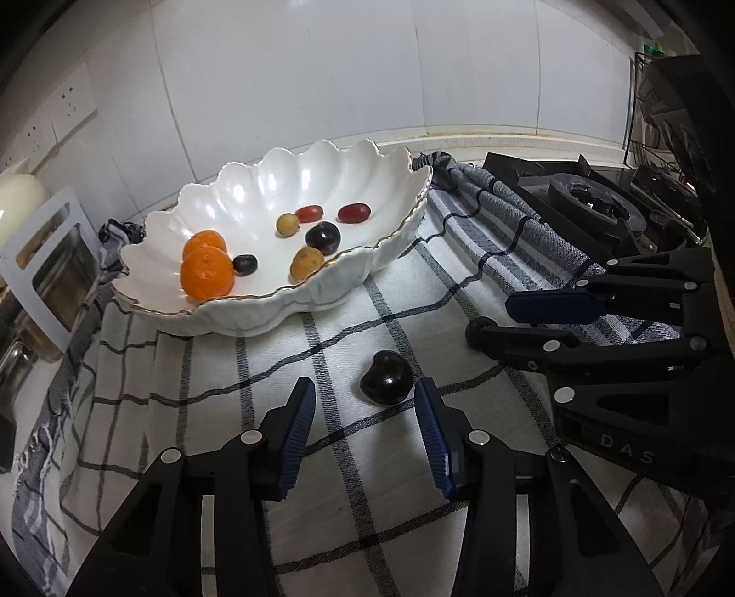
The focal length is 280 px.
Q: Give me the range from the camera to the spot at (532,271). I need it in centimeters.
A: 19.3cm.
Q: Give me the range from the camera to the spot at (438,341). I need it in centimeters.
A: 17.3cm.
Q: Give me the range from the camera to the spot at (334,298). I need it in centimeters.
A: 16.5cm.
